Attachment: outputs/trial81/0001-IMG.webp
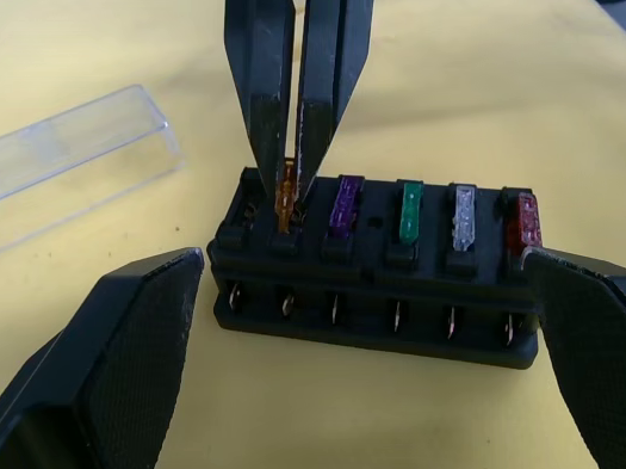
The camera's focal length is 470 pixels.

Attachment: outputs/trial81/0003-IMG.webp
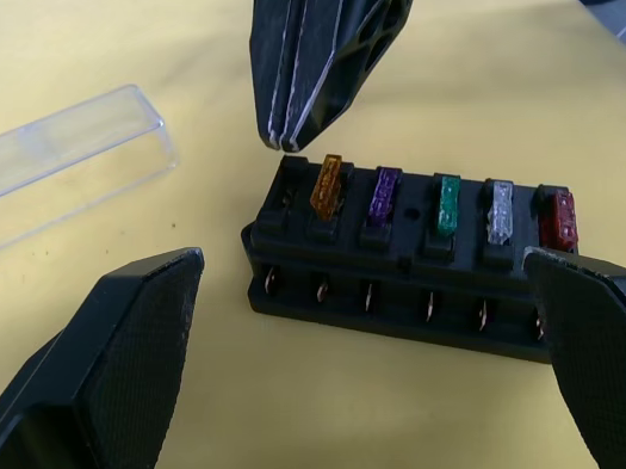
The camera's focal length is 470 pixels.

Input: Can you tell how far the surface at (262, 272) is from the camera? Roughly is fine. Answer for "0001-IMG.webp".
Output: About 0.14 meters from the camera.
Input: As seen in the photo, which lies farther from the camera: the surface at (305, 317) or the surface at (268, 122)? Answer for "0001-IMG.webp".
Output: Looks like the surface at (305, 317).
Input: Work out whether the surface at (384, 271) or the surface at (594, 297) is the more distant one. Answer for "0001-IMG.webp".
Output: The surface at (384, 271) is farther.
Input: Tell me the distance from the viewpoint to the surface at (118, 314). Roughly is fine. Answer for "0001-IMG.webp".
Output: 0.07 meters from the camera.
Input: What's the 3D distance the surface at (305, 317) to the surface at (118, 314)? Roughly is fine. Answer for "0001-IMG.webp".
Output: Just about 0.08 meters.
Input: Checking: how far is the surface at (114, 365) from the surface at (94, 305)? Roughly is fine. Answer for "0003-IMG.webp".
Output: Estimated: 0.01 meters.
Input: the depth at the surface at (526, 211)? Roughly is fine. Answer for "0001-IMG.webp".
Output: Depth: 0.13 meters.
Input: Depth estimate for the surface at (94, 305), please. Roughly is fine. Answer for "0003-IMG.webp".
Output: Its depth is about 0.07 meters.
